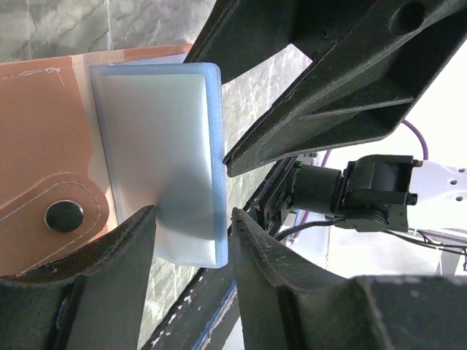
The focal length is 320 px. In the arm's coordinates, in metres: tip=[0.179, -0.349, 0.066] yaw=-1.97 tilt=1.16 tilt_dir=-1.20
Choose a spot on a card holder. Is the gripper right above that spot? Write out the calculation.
Card holder: pixel (12, 109)
Spot straight below the gripper: (192, 213)
Gap right in the image: about -0.059 m
Gap up in the image: about 0.047 m
Image right, in the arm's axes = (cos(yaw), sin(yaw)) = (cos(-1.97), sin(-1.97)) = (-0.389, -0.921)
Image up, in the arm's axes = (-sin(yaw), cos(yaw)) = (0.921, -0.389)
Move = gap right * image right + gap up * image up = -0.059 * (-0.389, -0.921) + 0.047 * (0.921, -0.389) = (0.066, 0.036) m
New position = tip + move = (0.179, -0.349) + (0.066, 0.036) = (0.245, -0.313) m
Distance to move = sqrt(0.066^2 + 0.036^2) = 0.075 m
Lined up (within 0.02 m)? 0.075 >= 0.02, so no
